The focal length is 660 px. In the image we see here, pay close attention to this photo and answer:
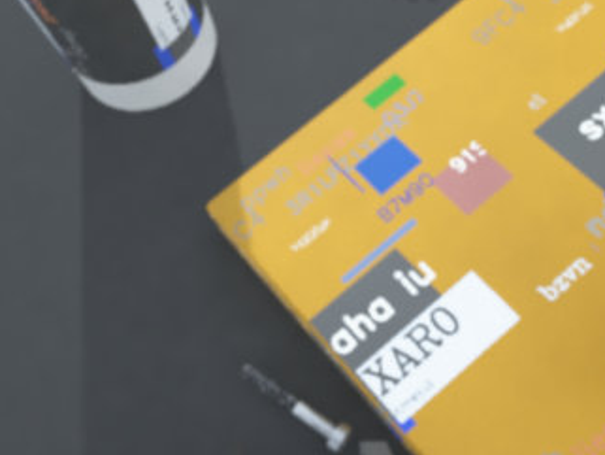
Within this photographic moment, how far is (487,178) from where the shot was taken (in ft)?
0.580

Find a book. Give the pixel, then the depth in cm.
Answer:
(547, 270), 16.6 cm

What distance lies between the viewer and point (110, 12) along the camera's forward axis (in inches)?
7.04

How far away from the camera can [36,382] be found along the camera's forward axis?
191 mm

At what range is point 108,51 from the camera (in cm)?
19.3

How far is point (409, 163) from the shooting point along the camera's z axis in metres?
0.181

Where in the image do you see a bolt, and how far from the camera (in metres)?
(300, 410), 0.173 metres

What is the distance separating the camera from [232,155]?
0.211 metres

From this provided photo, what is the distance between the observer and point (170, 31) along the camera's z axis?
0.648 feet
